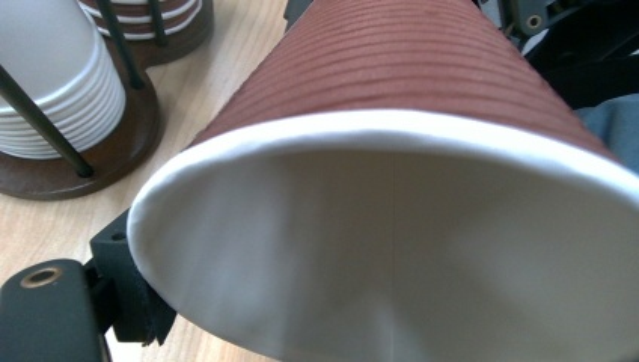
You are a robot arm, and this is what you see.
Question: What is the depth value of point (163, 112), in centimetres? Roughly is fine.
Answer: about 22 centimetres

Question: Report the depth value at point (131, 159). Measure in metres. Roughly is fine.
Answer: about 0.19 metres

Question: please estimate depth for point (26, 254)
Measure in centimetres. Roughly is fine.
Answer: about 17 centimetres

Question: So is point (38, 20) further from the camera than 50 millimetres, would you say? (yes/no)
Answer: yes

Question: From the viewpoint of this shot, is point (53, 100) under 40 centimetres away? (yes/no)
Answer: yes

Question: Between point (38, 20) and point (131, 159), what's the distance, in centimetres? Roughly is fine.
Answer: about 8 centimetres

